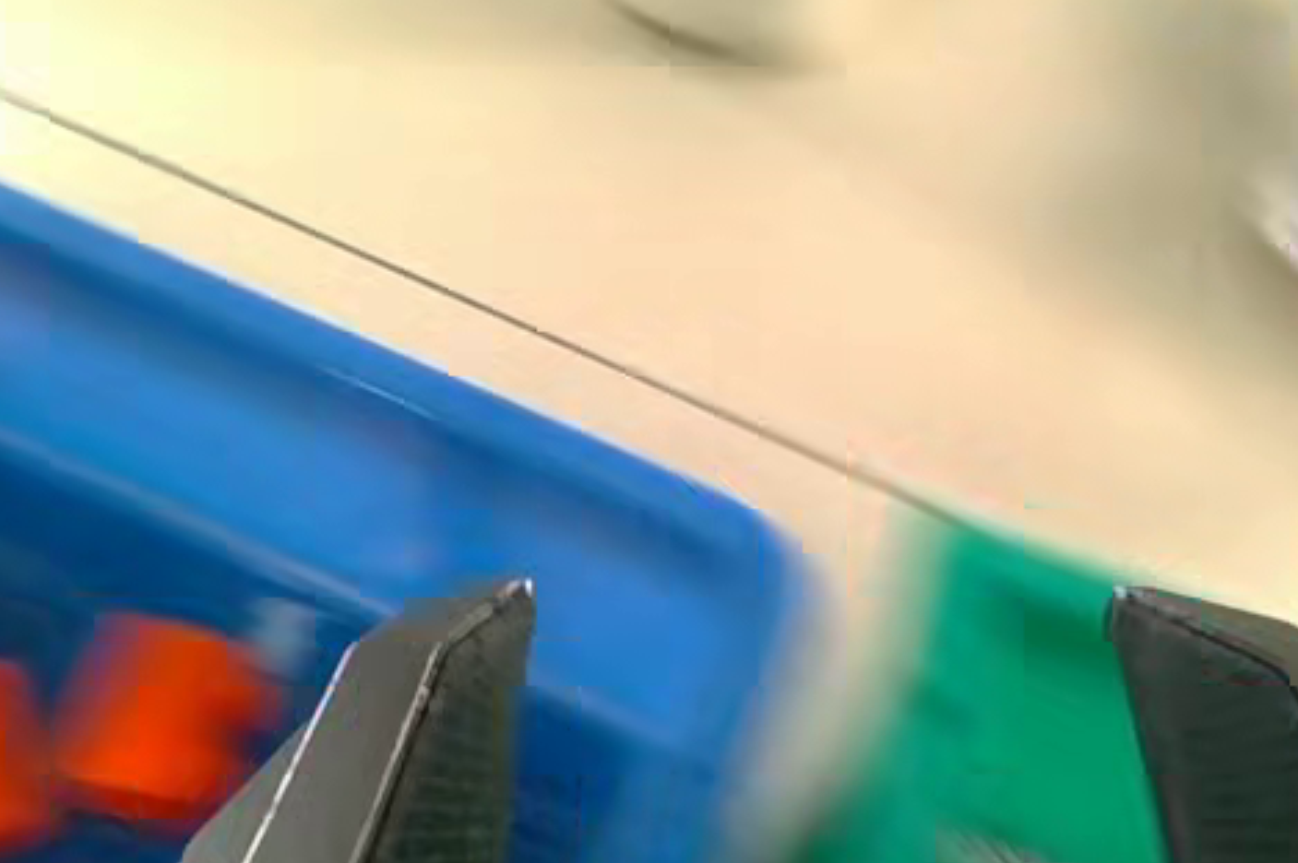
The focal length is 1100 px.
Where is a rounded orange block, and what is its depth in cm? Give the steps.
Pixel: (167, 706)
Endpoints: (129, 818), (201, 629)
Size in pixels = √((201 − 129)² + (818 − 629)²) = 202 px
Physical size ≈ 3.4 cm
Depth = focal length × physical size / size in pixels = 1100 × 3.4 / 202 = 18.5 cm
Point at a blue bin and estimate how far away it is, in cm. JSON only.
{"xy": [377, 496], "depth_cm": 18.8}
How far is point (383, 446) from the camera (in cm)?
17.9
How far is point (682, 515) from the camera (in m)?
0.17
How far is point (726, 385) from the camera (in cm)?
26.9
